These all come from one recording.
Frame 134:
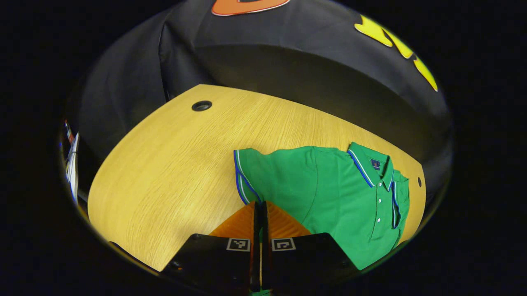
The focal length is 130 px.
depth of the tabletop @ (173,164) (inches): 6.7
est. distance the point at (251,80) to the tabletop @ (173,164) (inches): 11.6
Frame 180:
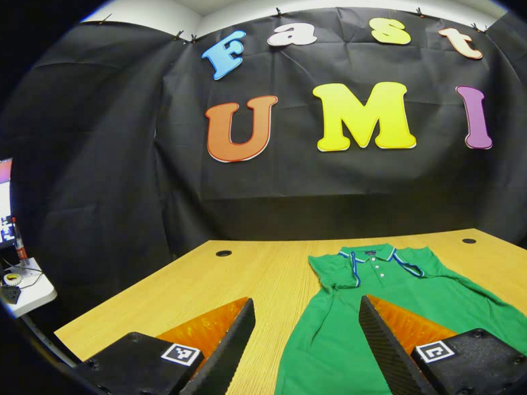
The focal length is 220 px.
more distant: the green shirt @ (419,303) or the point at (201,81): point at (201,81)
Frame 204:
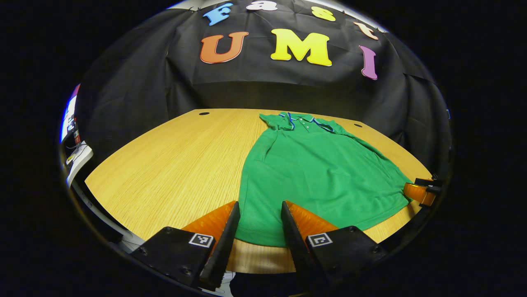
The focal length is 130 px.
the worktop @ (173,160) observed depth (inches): 8.6
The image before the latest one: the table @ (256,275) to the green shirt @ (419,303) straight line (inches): 13.6
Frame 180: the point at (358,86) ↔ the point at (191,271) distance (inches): 33.5
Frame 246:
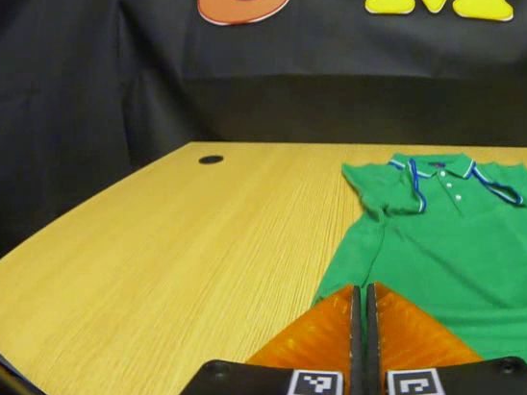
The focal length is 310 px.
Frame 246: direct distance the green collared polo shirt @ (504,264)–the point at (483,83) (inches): 19.1
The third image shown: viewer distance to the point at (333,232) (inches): 2.5
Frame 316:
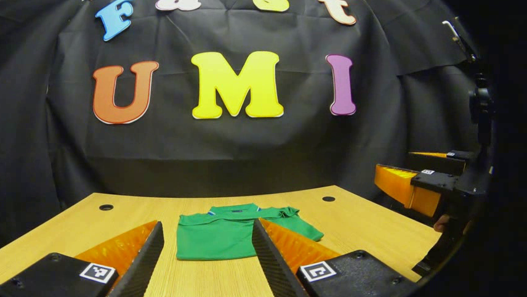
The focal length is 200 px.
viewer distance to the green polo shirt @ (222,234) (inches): 17.4
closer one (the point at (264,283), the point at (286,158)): point at (264,283)
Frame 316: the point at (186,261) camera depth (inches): 12.5
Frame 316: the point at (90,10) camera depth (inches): 18.6
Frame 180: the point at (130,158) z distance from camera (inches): 28.7
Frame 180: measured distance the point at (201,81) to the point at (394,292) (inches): 43.6
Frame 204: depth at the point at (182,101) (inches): 25.8
